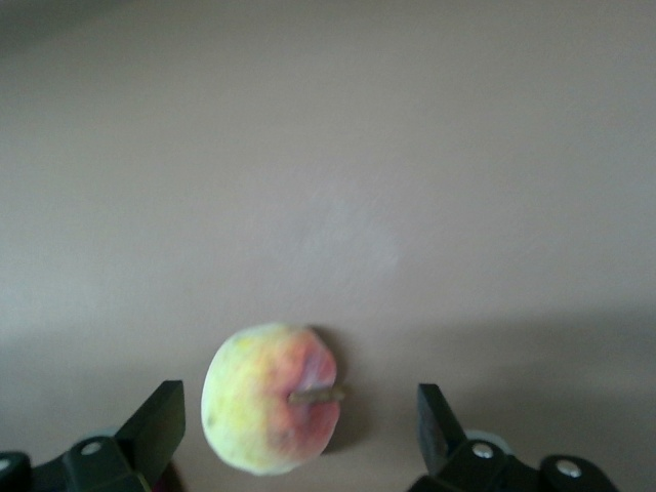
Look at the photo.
Q: Find the real distance, not the image one, between the peach at pixel (270, 399) and point (55, 145).
A: Best guess: 304 mm.
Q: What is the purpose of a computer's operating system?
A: It manages the computer's hardware and provides services to the programs that run on it.
Q: If I drew a straight line from point (191, 374) to point (174, 256), how long would it be?
A: I get 87 mm.
Q: Distance of point (137, 202) relative to point (442, 157)?
A: Approximately 232 mm.
Q: Point (455, 436) to point (468, 238), how far?
A: They're about 148 mm apart.
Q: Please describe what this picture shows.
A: The picture shows a yellow and red fruit resembling a peach, with a brown stem, resting on a plain pale surface between the two dark jaws of a gripper.
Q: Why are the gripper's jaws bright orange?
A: They are not orange; they are black.
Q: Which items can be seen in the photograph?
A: A peach-like fruit, two dark gripper jaws with metal screws, and a plain pale surface are visible.
